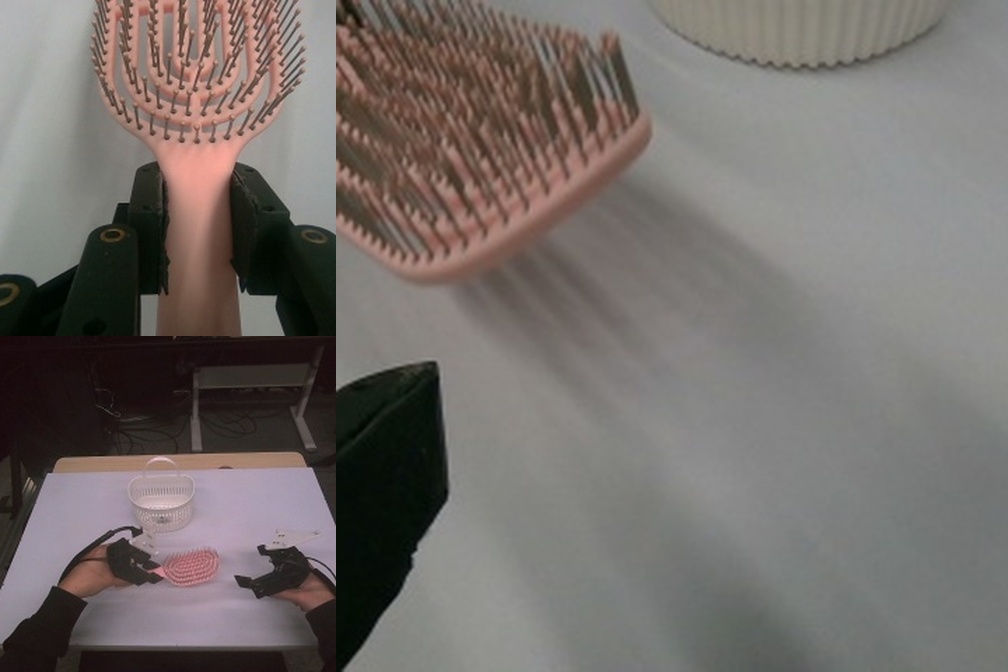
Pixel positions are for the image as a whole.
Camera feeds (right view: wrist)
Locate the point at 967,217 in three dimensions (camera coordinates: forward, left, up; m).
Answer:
(0.197, -0.096, 0.039)

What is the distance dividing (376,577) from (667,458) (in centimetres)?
10.0

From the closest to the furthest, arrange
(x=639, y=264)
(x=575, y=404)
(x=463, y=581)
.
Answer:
(x=463, y=581), (x=575, y=404), (x=639, y=264)

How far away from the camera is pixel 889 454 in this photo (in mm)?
154

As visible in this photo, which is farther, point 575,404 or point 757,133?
point 757,133

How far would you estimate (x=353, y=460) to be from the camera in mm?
63

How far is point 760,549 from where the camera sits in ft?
0.476

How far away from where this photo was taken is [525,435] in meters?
0.169

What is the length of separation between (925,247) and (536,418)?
5.14 inches

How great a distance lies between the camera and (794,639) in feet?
0.437

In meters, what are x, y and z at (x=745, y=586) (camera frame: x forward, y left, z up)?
(0.140, -0.017, -0.058)

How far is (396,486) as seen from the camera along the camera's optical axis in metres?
0.069

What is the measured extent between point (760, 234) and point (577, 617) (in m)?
0.127

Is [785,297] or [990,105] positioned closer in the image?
[785,297]

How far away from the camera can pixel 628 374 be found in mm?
177

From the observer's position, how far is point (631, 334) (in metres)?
0.185

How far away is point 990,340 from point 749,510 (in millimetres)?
85

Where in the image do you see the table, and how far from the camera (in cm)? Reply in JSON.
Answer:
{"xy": [816, 365], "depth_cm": 17.2}
